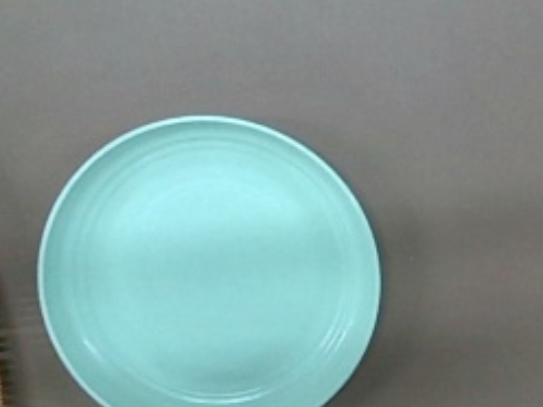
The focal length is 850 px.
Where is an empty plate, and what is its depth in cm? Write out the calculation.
Location: (209, 281)
Edge pixels: (38, 280), (382, 280)
Apparent span = 382 - 38 = 344 px
Actual span ~ 20.0 cm
Depth = focal length * actual span / apparent span = 850 * 20.0 / 344 = 49.4 cm
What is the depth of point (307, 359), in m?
0.520
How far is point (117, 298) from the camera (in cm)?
51.3
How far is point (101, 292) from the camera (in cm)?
51.1
